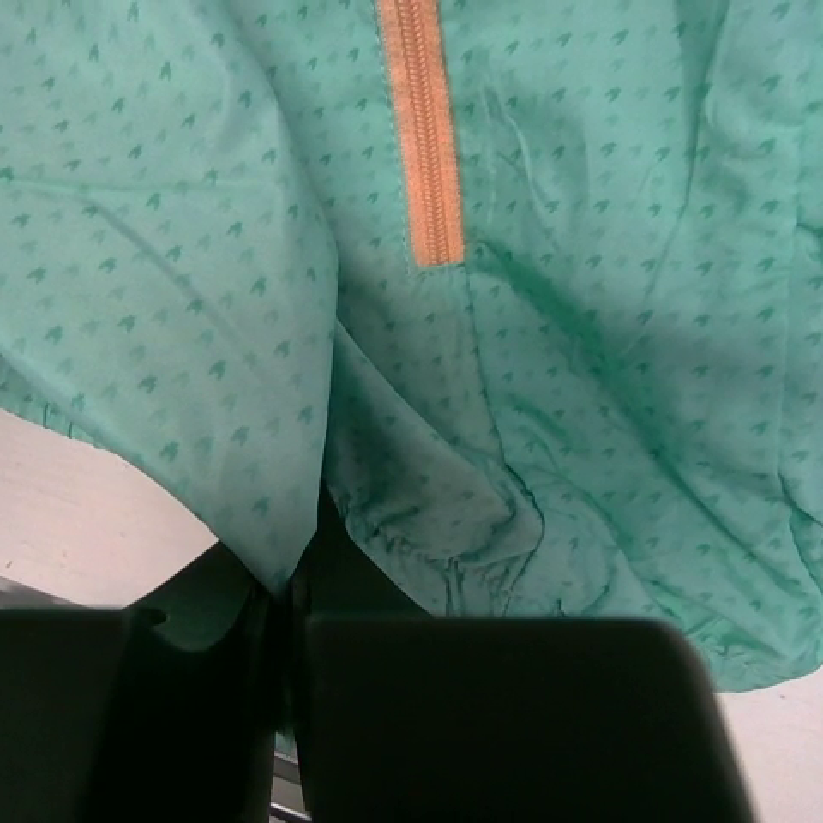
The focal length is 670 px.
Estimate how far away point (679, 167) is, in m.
0.120
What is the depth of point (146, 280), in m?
0.117
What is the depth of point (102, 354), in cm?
11.3
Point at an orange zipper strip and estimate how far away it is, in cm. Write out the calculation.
Location: (431, 158)
Endpoints: (399, 134), (452, 127)
Apparent size = √((452 - 399)² + (134 - 127)²) = 53 px
Physical size ≈ 1.0 cm
Distance from the camera = focal length · physical size / apparent size = 670 · 1.0 / 53 = 12.6 cm
